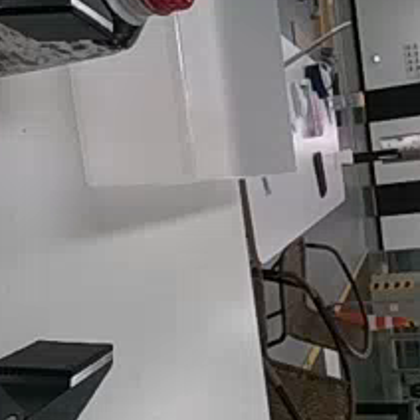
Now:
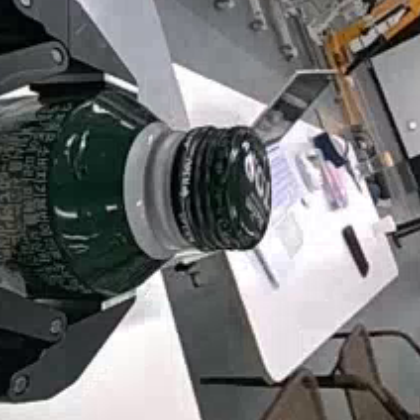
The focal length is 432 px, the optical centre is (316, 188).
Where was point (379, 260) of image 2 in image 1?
[334, 185]
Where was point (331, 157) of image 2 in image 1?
[318, 88]
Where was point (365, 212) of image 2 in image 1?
[331, 143]
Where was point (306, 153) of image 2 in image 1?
[299, 82]
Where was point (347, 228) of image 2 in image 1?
[317, 154]
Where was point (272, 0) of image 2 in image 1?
out of view
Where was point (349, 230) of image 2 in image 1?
[318, 156]
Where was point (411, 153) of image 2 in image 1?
[368, 86]
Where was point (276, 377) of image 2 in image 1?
[262, 260]
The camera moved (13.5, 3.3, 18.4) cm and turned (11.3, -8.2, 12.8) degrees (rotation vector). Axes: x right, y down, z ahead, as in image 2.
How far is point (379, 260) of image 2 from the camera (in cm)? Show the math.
In image 1: (334, 185)
Lens distortion: small
Corrected for the turn = (334, 185) rotated by (-11.3, 8.2, -12.8) degrees = (406, 260)
Shift in x = 406 − 379 = 27 px
Pixels from centre = 406 − 316 = 90 px
Depth = (focal length × move right − pixels from centre × move ahead) ÷ shift = (432 × 13.5 − 90 × 18.4) ÷ 27 = (5832 − 1656) ÷ 27 = 4176 ÷ 27 = 154.7 cm
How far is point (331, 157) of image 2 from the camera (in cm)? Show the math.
In image 1: (318, 88)
Lens distortion: small
Corrected for the turn = (318, 88) rotated by (-11.3, 8.2, -12.8) degrees = (367, 169)
Shift in x = 367 − 331 = 36 px
Pixels from centre = 367 − 316 = 51 px
Depth = (focal length × move right − pixels from centre × move ahead) ÷ shift = (432 × 13.5 − 51 × 18.4) ÷ 36 = (5832 − 938.4) ÷ 36 = 4893.6 ÷ 36 = 135.9 cm
